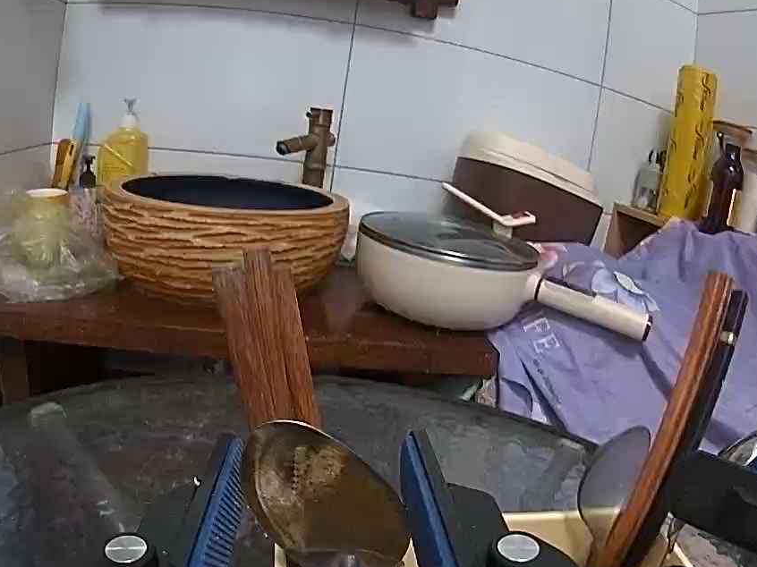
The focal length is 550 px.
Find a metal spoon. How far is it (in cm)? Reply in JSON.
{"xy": [327, 499], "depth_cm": 12.1}
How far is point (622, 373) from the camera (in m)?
0.707
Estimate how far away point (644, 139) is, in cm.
115.8
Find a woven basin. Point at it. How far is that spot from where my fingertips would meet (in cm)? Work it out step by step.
Where the fingertips would meet: at (325, 447), depth ≈ 13.1 cm
Woven basin: at (227, 231), depth ≈ 68.0 cm
Forward = object depth − fingertip depth = 68.0 − 13.1 = 54.9 cm
Right of the fingertips ≈ -12.3 cm
Down from the fingertips ≈ -12.6 cm
Distance = √(forward² + right² + down²) = √(54.9² + (-12.3)² + (-12.6)²) = 57.7 cm
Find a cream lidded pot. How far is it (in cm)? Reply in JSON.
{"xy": [452, 266], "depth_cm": 71.4}
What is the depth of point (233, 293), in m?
0.139
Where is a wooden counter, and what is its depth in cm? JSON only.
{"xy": [147, 320], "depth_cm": 68.3}
